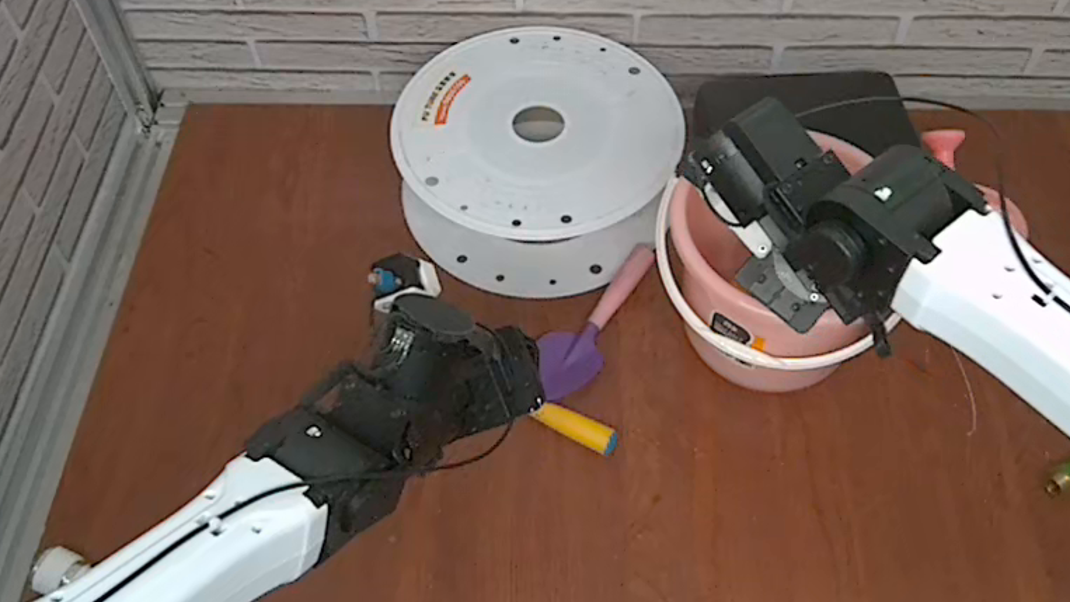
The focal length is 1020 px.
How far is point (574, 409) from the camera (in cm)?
95.7
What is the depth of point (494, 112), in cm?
108.5
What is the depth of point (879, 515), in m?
0.913
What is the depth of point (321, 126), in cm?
122.1
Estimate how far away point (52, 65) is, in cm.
107.1
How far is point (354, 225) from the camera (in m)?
1.106
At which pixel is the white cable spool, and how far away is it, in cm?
(529, 164), 104.6 cm
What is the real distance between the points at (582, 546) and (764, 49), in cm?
62.0
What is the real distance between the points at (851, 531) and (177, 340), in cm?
67.5
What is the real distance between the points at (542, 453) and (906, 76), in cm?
63.9
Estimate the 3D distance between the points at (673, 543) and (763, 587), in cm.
8.4
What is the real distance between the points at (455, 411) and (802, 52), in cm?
68.7
